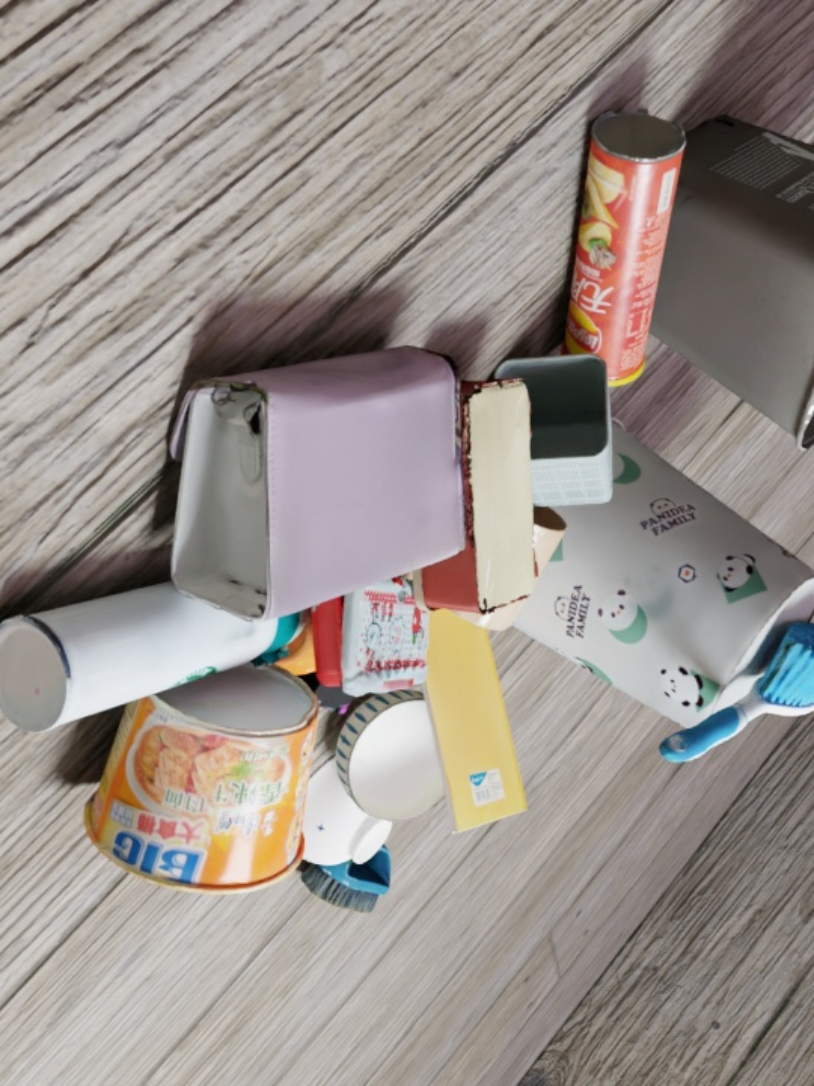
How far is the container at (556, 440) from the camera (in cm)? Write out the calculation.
Edge pixels: (556, 355), (556, 508)
True span across the view ≈ 12.3 cm
Apparent span = 508 − 355 = 153 px
Focal length ≈ 1380 px
Distance = focal length × true span ÷ apparent span = 1380 × 12.3 ÷ 153 = 110.9 cm
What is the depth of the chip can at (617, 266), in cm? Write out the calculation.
Edge pixels: (657, 117), (608, 384)
True span across the view ≈ 21.1 cm
Apparent span = √((657 − 608)² + (384 − 117)²) = 271 px
Distance = focal length × true span ÷ apparent span = 1380 × 21.1 ÷ 271 = 107.4 cm
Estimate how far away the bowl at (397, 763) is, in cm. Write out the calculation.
Edge pixels: (389, 692), (389, 821)
True span across the view ≈ 11.3 cm
Apparent span = 821 − 692 = 129 px
Distance = focal length × true span ÷ apparent span = 1380 × 11.3 ÷ 129 = 120.9 cm
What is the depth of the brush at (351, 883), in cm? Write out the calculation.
Edge pixels: (299, 879), (391, 861)
True span across the view ≈ 9.1 cm
Apparent span = √((391 − 299)² + (879 − 861)²) = 94 px
Distance = focal length × true span ÷ apparent span = 1380 × 9.1 ÷ 94 = 133.6 cm
